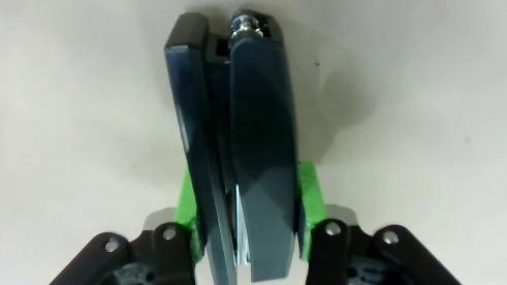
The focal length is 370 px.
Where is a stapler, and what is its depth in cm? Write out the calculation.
Position in the image: (236, 126)
Opposite edges: (186, 156), (296, 135)
Span in the image = √((296 - 186)² + (156 - 135)²) = 112 px
Real span ≈ 3.4 cm
Distance = focal length × real span / span in the image = 370 × 3.4 / 112 = 11.2 cm
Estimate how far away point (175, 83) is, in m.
0.101
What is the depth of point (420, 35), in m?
0.131
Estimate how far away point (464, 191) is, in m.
0.171
